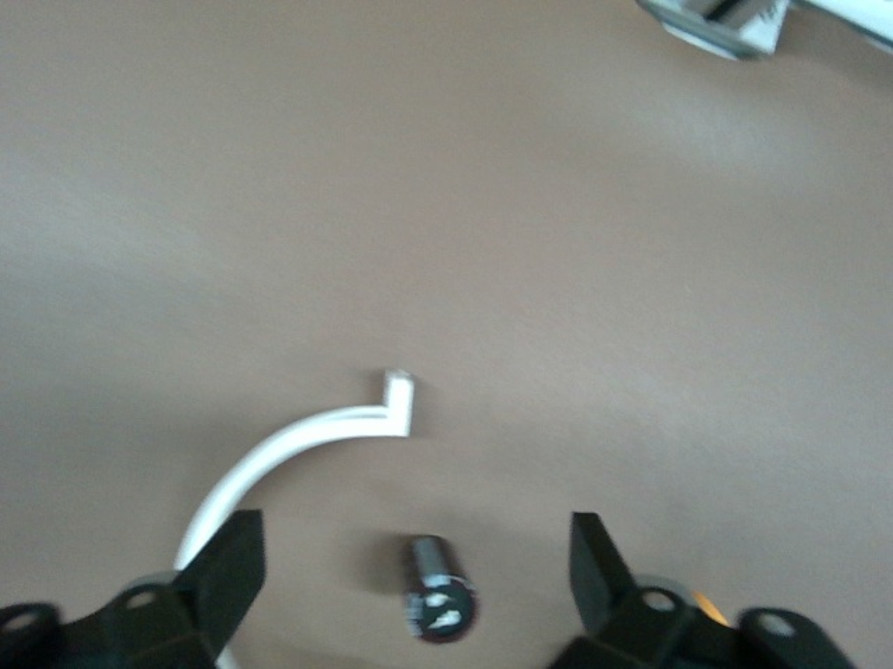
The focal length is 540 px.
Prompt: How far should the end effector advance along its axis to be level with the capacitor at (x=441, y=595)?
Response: 4.4 cm

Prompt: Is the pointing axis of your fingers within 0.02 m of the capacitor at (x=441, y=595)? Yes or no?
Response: No

